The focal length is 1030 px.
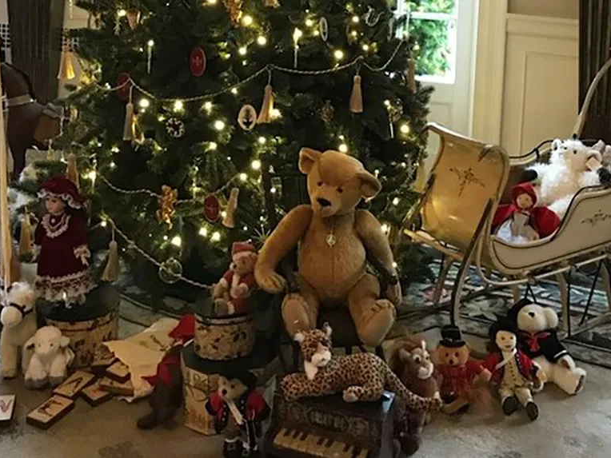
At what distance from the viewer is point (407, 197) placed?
366cm

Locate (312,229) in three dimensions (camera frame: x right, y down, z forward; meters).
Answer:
(0.02, 0.00, 2.93)

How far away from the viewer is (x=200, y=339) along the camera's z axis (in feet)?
9.40

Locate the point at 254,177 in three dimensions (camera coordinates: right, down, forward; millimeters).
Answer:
(-172, -173, 3487)

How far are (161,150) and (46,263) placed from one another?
59 centimetres

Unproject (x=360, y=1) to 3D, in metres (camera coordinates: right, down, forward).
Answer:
(0.18, -0.77, 3.48)

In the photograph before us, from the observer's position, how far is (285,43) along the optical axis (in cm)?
335

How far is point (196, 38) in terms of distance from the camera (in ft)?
11.4

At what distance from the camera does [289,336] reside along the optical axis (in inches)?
113

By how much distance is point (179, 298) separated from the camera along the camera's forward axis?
375 cm

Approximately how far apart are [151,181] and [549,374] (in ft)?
4.84

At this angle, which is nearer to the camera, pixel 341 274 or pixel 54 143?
pixel 341 274

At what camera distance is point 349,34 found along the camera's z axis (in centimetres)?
350

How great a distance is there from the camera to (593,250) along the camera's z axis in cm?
349

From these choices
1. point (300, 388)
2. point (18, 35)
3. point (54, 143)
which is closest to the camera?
point (300, 388)

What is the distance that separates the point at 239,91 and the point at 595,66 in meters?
1.67

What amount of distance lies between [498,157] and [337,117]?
585 millimetres

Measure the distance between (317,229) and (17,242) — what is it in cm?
147

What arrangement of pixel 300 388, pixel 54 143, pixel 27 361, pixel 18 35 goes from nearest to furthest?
1. pixel 300 388
2. pixel 27 361
3. pixel 54 143
4. pixel 18 35

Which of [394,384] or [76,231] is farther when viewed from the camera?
[76,231]

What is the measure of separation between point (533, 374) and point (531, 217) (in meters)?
0.61

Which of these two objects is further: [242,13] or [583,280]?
[583,280]

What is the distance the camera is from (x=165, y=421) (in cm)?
292
